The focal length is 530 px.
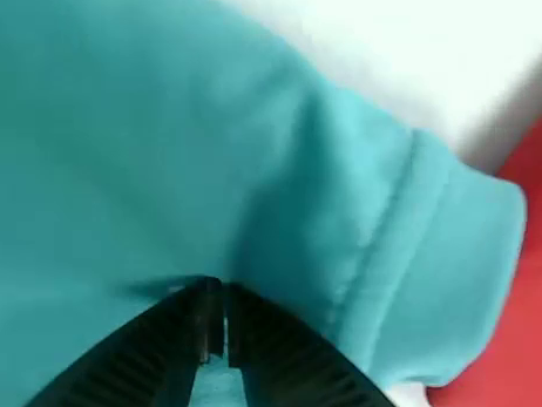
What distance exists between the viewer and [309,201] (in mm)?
116

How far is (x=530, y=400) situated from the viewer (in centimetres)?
12.0

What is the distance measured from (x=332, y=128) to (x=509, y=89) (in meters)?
0.046

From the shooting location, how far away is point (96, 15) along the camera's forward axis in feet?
0.362

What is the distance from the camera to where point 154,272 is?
125 mm

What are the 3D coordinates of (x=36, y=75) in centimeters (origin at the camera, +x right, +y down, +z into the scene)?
(-5.0, -2.7, 11.3)

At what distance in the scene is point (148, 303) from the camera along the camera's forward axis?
127 millimetres

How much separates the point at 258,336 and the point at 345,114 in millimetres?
50

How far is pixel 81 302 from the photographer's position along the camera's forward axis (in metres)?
0.125

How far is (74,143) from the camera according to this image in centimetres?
11.7

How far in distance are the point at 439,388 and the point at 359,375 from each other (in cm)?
3.6

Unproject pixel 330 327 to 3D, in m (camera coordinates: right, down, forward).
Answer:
(0.013, 0.028, 0.119)

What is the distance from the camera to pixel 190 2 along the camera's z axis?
0.112m

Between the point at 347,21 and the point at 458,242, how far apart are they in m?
0.054

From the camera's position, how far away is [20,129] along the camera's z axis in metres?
0.116

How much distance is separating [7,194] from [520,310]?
0.375 feet

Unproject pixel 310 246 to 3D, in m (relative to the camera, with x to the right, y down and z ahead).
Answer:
(0.009, 0.010, 0.117)

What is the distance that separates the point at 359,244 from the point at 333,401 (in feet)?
0.121
